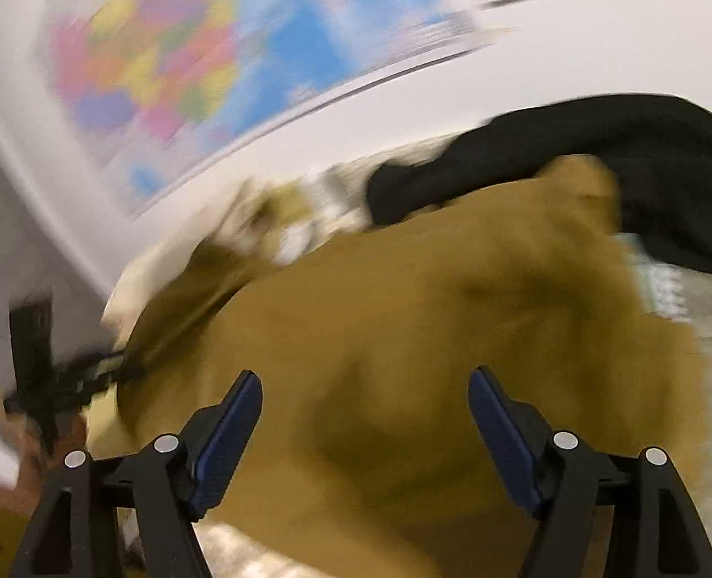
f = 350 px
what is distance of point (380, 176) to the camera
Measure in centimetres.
38.7
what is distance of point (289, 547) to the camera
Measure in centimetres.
17.5
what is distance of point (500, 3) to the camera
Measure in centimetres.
25.5
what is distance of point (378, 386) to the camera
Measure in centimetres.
20.4
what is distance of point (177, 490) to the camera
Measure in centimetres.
6.1
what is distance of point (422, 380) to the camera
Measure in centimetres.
19.2
